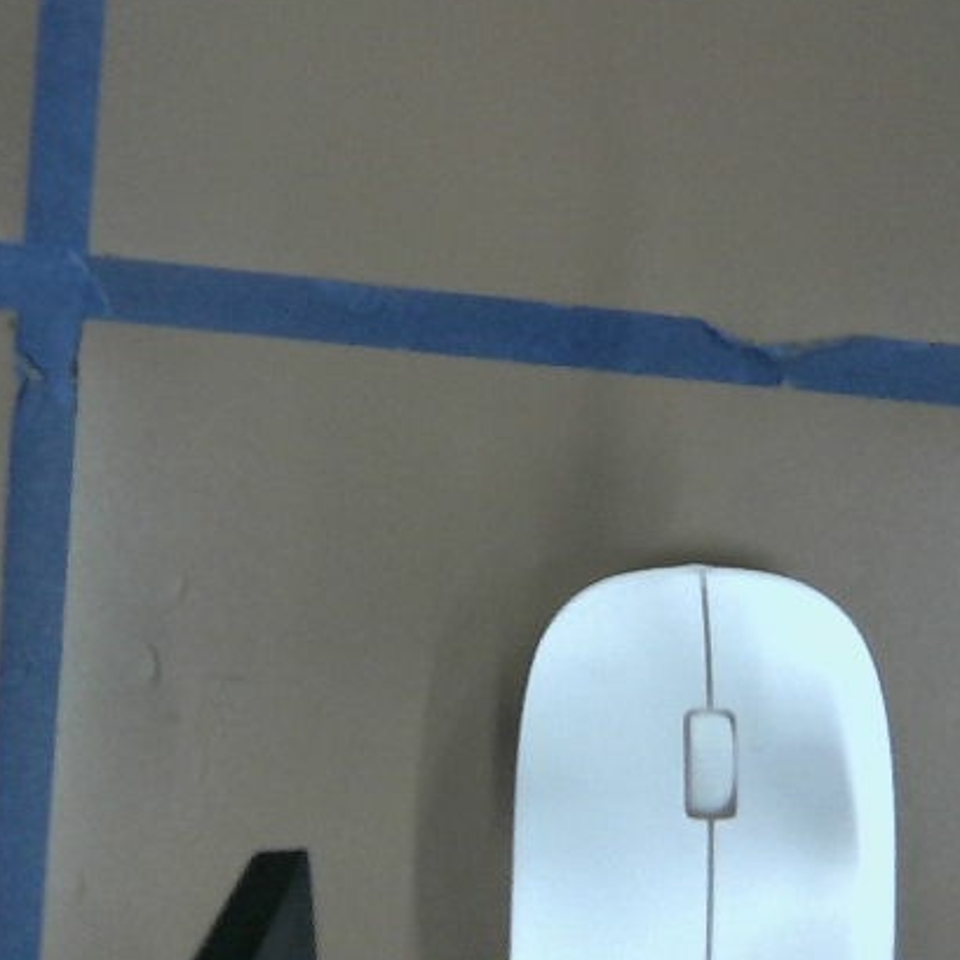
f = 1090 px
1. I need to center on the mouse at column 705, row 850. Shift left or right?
Right
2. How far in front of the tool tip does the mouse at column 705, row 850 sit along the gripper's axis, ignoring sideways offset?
Approximately 0.5 cm
